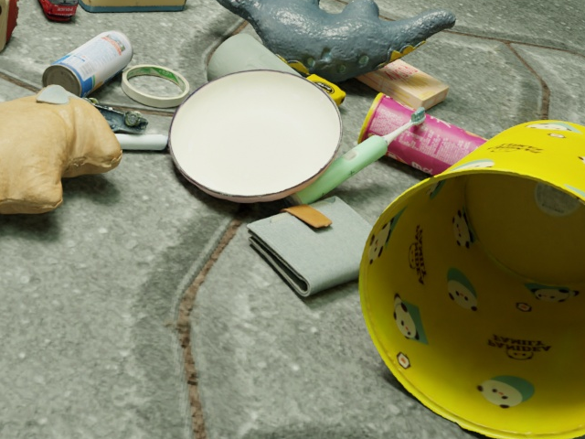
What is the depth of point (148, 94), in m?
1.047
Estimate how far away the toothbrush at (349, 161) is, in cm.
94.9
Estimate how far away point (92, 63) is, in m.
0.988
